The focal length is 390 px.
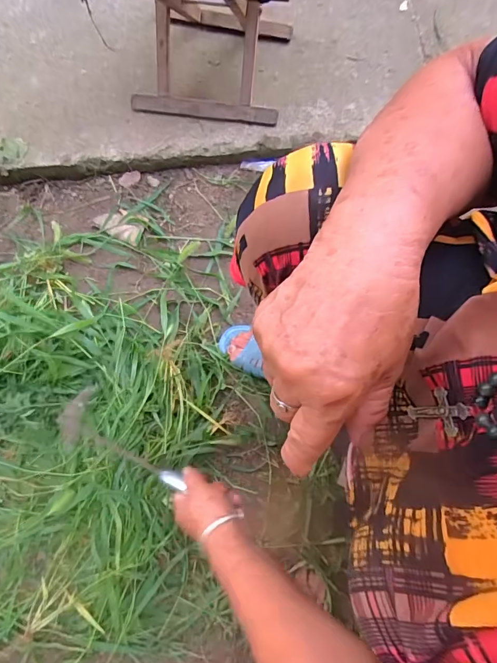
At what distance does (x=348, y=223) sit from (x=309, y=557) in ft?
1.783

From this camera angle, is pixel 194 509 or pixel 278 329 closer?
pixel 278 329

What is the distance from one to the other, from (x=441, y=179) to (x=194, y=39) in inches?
32.80

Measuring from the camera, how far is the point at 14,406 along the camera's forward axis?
61.3 centimetres

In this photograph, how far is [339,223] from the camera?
0.217 metres

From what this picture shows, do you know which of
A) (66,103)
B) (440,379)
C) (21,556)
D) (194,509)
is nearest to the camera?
(440,379)

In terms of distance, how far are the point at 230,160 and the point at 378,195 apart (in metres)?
0.641

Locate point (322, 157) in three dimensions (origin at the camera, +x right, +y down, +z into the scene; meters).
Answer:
(0.054, -0.130, 0.296)

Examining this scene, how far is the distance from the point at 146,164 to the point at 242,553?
702 mm

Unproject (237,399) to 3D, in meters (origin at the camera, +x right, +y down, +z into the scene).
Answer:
(-0.022, 0.115, 0.668)

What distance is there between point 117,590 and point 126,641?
0.229 ft

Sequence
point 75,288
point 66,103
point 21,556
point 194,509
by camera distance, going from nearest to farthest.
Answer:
point 194,509 → point 21,556 → point 75,288 → point 66,103

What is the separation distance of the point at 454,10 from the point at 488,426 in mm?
1016

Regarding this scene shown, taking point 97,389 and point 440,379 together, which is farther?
point 97,389

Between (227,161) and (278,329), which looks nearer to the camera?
(278,329)

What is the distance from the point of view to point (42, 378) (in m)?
0.629

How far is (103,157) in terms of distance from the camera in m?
0.758

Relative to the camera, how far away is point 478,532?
0.195 metres

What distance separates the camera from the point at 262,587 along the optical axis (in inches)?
13.77

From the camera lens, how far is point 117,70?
0.821 m

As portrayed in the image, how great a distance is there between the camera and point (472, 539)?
0.195 meters

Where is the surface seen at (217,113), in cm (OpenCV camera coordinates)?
(-6.5, -43.7, 77.6)

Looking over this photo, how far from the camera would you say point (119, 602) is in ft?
1.854
